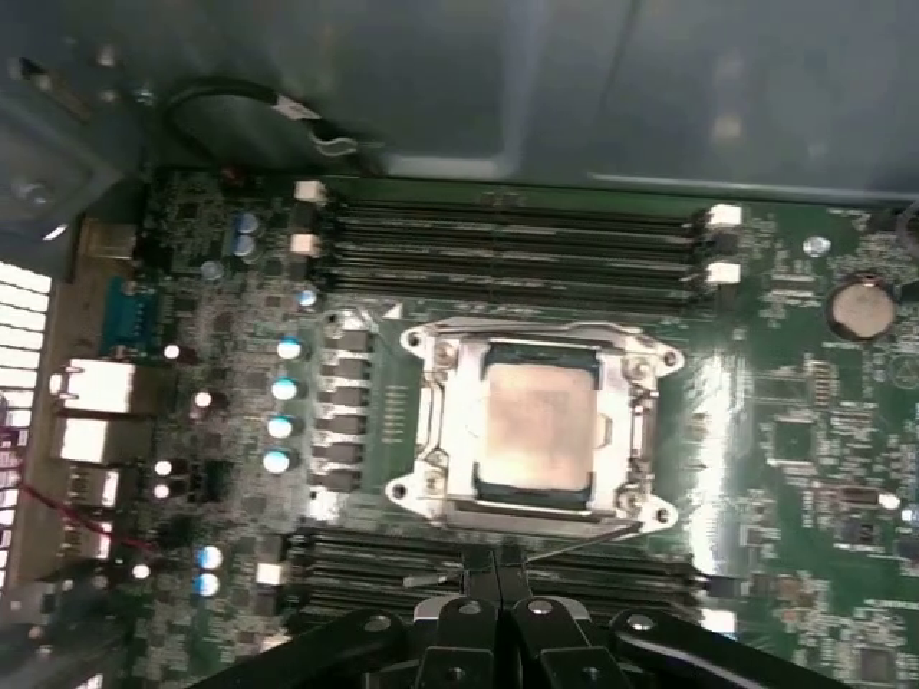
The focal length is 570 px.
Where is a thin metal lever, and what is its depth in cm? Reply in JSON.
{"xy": [612, 533], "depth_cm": 20.0}
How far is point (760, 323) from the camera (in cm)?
20.7
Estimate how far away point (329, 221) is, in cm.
21.0
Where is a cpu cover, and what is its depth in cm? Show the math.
Position in the image: (635, 419)
Endpoints: (418, 422), (652, 432)
Apparent size = √((652 − 418)² + (432 − 422)²) = 234 px
Physical size ≈ 8.3 cm
Distance = focal length × physical size / apparent size = 570 × 8.3 / 234 = 20.2 cm
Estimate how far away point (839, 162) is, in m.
0.186
